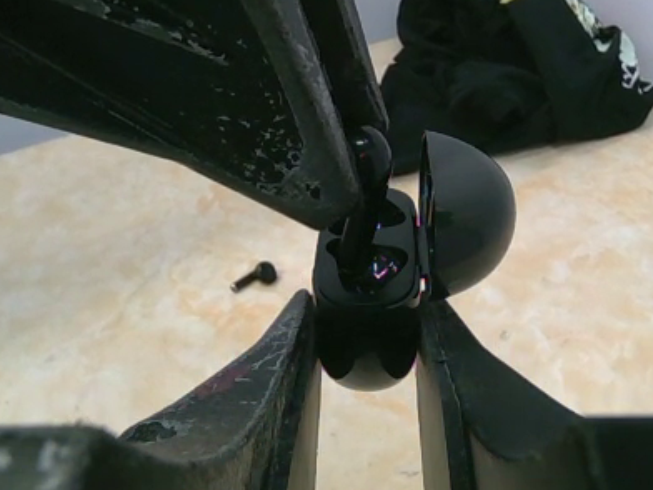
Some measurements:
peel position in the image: not in the image
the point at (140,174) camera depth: 0.61 m
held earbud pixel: (372,165)
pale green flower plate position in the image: can't see any pale green flower plate
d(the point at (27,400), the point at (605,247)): 0.40 m
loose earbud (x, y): (255,277)
